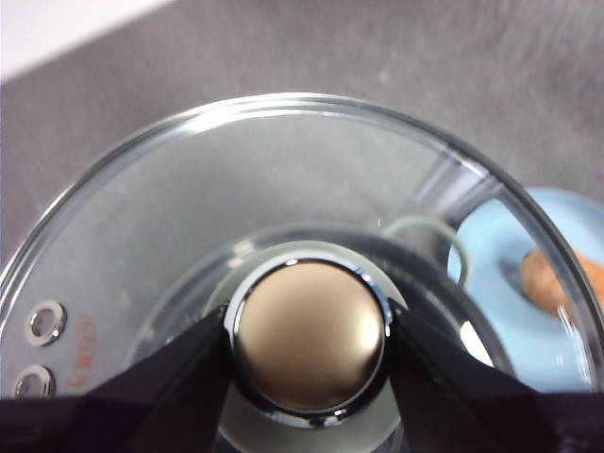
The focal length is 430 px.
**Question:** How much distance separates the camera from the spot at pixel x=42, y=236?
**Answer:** 15.5 centimetres

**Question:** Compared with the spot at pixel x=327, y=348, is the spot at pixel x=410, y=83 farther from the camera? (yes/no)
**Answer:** yes

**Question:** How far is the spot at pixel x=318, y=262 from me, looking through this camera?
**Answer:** 10.8 centimetres

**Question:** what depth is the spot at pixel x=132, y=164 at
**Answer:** 16.7 centimetres

